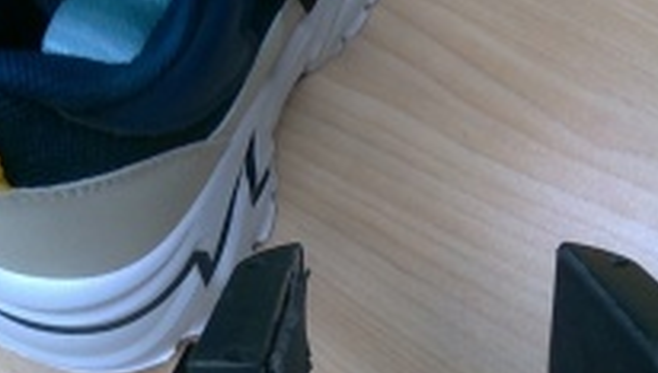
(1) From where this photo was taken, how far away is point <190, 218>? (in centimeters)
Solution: Looks like 17.3 cm.
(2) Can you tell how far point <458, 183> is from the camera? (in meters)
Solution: It's about 0.213 m away.
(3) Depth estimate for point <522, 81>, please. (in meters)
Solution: 0.225 m or so.
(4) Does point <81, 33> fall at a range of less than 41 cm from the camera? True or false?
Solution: true
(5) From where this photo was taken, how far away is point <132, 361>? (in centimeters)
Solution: About 18.5 cm from the camera.
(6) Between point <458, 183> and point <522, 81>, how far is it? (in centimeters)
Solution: Roughly 4.2 cm in a straight line.
